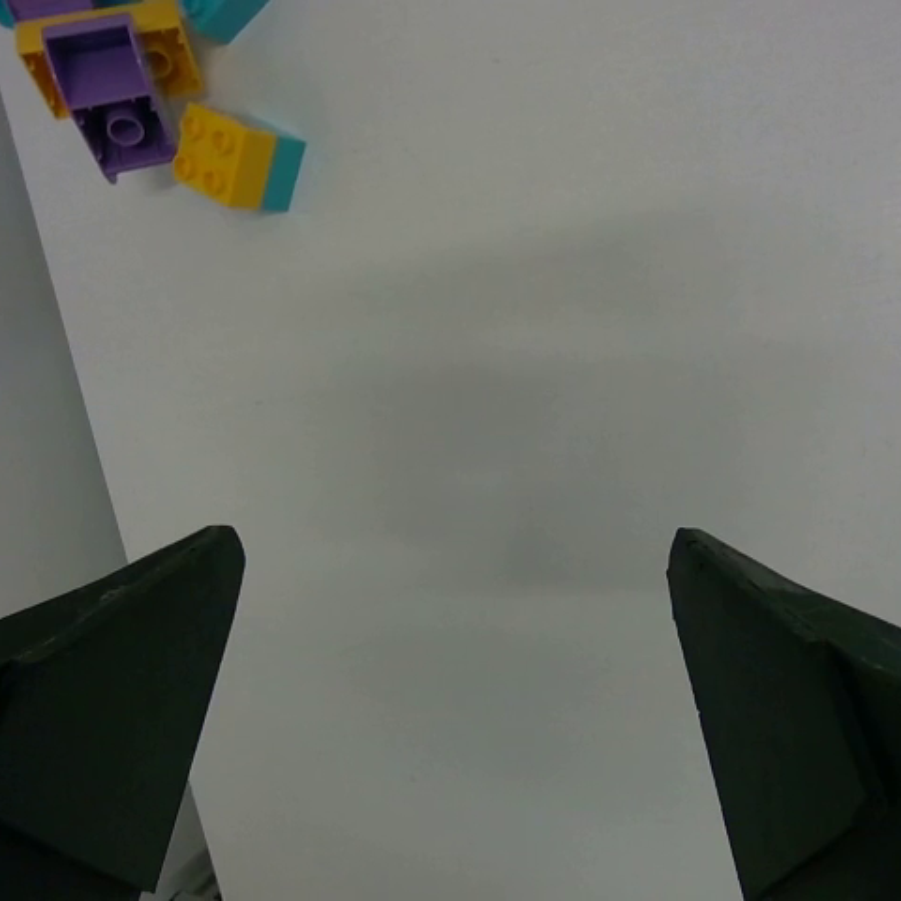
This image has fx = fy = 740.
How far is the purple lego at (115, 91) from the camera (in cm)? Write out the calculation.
Real span ≈ 3.1 cm
Edges: (71, 108), (150, 79)
Apparent span = √((150 - 71)² + (108 - 79)²) = 84 px
Depth = focal length × real span / apparent span = 740 × 3.1 / 84 = 27.3 cm
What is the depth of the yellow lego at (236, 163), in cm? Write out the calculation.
Real span ≈ 3.6 cm
Edges: (180, 142), (268, 176)
Apparent span = √((268 - 180)² + (176 - 142)²) = 94 px
Depth = focal length × real span / apparent span = 740 × 3.6 / 94 = 28.3 cm
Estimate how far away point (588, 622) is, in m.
0.312
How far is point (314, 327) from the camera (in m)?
0.335
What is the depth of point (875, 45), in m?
0.222
